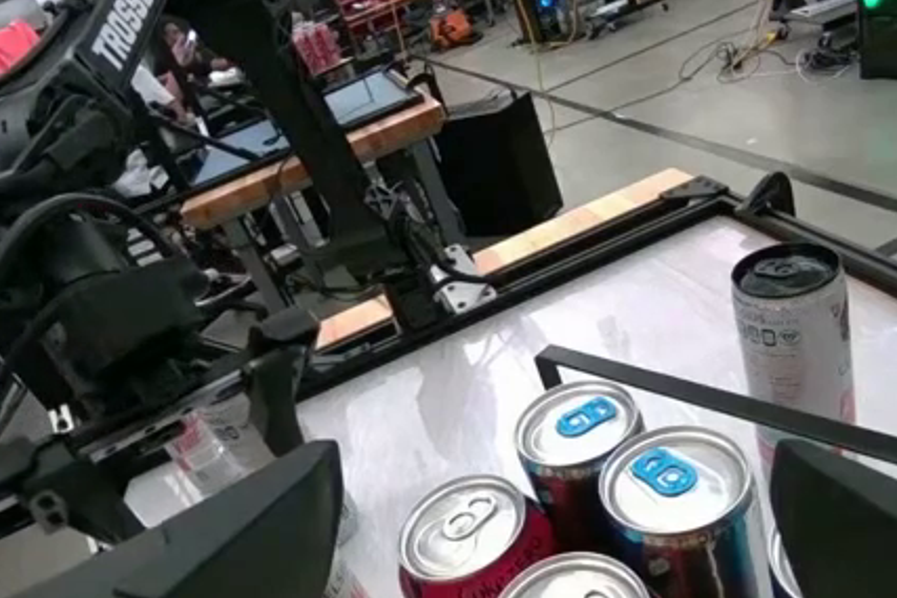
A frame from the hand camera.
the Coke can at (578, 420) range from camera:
10.9 in
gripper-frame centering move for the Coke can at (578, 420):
Right 0.9 in, down 2.5 in
